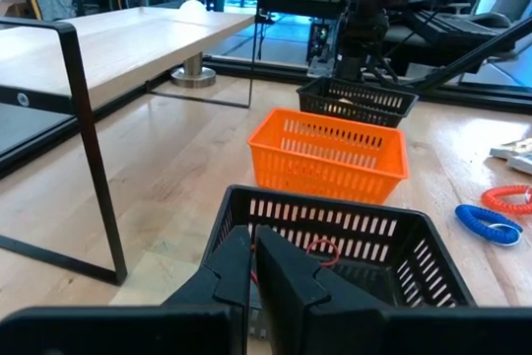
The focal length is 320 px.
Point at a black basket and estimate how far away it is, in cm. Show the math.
Pixel: (383, 113)
Edges: (297, 91), (409, 112)
Size in the image = sqrt((409 - 297)^2 + (112 - 91)^2) = 114 px
Actual size: about 16.6 cm
Distance from the camera = focal length * actual size / size in the image = 320 * 16.6 / 114 = 46.6 cm
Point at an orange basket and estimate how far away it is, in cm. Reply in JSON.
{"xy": [299, 136], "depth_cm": 40.6}
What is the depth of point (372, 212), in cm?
24.7
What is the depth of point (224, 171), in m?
0.39
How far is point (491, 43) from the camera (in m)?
0.58
